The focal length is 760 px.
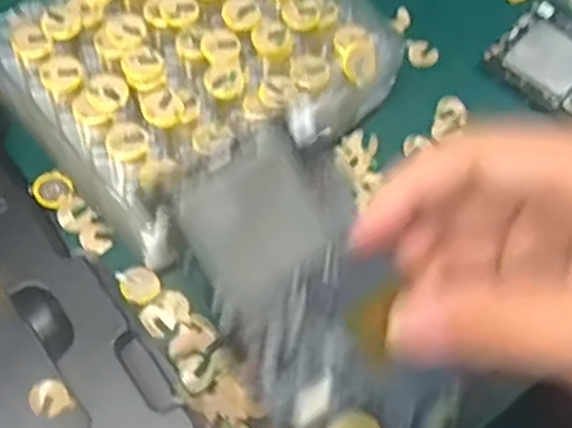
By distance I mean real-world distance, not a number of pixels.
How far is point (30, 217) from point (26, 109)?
56 mm

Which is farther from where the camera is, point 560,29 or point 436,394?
point 560,29

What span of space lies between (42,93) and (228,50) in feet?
0.312

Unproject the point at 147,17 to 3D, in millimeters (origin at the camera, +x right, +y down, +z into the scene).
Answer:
(-71, -101, 389)

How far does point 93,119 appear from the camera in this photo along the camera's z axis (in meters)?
0.360

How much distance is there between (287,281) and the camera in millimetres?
249

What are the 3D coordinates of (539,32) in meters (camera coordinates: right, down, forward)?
(0.153, -0.110, 0.475)

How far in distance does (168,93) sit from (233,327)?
0.160m

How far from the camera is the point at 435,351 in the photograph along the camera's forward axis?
25.3cm

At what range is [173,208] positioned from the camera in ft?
0.769

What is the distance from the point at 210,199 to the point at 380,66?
0.630 feet

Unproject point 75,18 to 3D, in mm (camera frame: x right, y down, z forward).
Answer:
(-106, -98, 378)

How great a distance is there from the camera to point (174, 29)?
15.34 inches

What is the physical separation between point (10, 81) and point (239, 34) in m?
0.119

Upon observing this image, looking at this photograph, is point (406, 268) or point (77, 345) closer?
point (406, 268)

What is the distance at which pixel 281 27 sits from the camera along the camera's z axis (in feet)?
1.288

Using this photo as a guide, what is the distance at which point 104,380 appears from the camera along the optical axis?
33.7 cm

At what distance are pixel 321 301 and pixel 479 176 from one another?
6.5cm

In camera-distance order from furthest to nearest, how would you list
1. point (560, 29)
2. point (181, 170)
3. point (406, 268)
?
point (560, 29) > point (406, 268) > point (181, 170)

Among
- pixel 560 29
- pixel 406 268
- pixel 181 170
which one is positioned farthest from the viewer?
pixel 560 29

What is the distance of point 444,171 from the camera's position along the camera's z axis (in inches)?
9.71

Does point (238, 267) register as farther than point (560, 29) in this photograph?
No

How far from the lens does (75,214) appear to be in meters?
0.390
